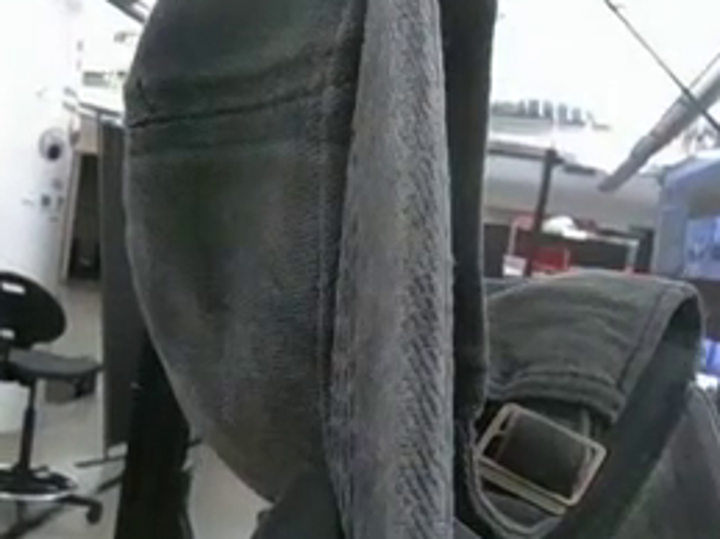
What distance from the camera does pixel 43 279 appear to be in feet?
13.536

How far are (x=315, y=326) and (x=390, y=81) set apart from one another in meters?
0.031

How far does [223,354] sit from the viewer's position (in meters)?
0.122

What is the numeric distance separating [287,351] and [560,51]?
15.804ft

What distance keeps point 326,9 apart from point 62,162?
14.166 ft

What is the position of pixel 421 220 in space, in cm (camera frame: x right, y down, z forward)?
(0.5, -0.4, 8.7)

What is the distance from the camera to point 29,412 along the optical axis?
362.7 centimetres

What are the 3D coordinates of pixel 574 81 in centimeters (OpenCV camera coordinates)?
(104.7, -92.3, 474.1)

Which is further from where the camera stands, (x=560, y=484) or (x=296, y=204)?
(x=560, y=484)

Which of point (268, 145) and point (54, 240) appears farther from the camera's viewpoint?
point (54, 240)

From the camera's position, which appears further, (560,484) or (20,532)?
(20,532)

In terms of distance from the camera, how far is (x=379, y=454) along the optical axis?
8.4 cm

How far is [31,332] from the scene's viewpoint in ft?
10.627

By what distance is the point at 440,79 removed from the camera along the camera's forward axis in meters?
0.094

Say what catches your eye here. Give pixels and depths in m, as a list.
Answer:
- hat (290, 179): 0.111 m

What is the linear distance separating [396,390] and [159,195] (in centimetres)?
5.8

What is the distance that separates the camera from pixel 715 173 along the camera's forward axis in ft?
4.018

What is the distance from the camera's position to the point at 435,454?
81mm
